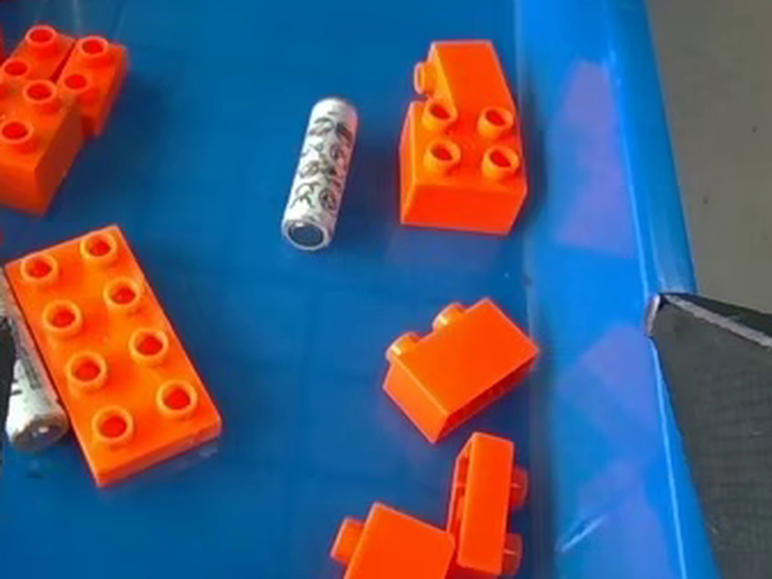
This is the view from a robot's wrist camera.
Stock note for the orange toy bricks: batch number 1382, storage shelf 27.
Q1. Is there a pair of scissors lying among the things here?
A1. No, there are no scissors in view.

Q2. Does the big orange brick near [111, 349] surpass 40 millimetres in width? Return a boolean.
A2. False

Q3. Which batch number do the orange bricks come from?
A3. Batch number 1382

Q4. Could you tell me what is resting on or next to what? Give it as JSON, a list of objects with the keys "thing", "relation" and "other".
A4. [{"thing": "orange toy bricks", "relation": "on", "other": "blue surface"}, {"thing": "whitish cylinder at the left", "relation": "next to", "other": "flat orange eight-stud brick"}, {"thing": "whitish cylinder near the top middle", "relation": "on", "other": "blue surface"}]

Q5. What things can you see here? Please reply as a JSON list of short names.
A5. ["orange toy bricks", "worn whitish cylinders", "blue surface with a raised edge", "dark gripper parts"]

